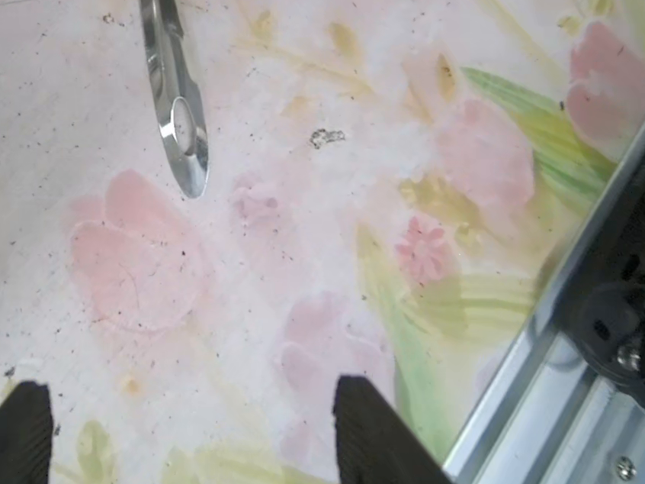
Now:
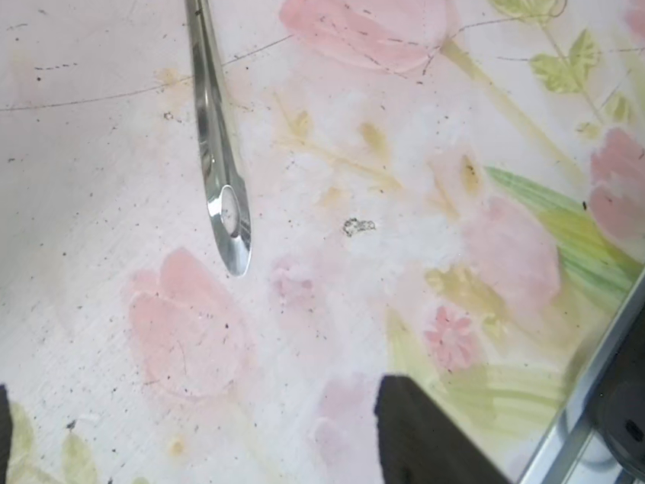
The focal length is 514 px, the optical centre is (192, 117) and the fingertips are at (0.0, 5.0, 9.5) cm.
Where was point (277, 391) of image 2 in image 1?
[240, 318]
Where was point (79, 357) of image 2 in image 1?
[15, 298]
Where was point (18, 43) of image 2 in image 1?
out of view
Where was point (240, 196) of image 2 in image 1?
[194, 109]
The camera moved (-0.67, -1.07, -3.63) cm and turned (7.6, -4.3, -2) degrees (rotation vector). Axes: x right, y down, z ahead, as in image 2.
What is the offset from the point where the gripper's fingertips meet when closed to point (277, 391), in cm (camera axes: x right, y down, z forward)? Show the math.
Same point in image 1: (240, 318)
Lens distortion: small, but non-square pixels can throw off triangulation
Estimated depth: about 24.8 cm
Right of the camera: about 4.1 cm
Down from the camera: about 12.4 cm
From the fingertips = (right, down, depth) - fingertips = (4.1, 12.4, 24.8) - (0.0, 5.0, 9.5) = (4.1, 7.4, 15.3) cm
Is that point where the fingertips would close? no
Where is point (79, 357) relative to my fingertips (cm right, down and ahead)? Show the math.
Same point in image 1: (15, 298)
Lens distortion: small
With the camera's turn undone = (15, 298) rotated by (-7.6, 4.3, 2) degrees = (41, 367)
Parallax in x = 41 - 79 = -38 px
Pixels from centre = 41 - 192 = -151 px
Depth = (focal length * move right - pixels from centre * move ahead) / parallax = (514 * (-0.67) - (-151) * (-3.63)) / (-38) = (-344.38 - 548.13) / (-38) = -892.51 / (-38) = 23.5 cm
Right of the camera: about -5.2 cm
Down from the camera: about 10.3 cm
From the fingertips = (right, down, depth) - fingertips = (-5.2, 10.3, 23.5) - (0.0, 5.0, 9.5) = (-5.2, 5.3, 14.0) cm
Is that point where the fingertips would close? no
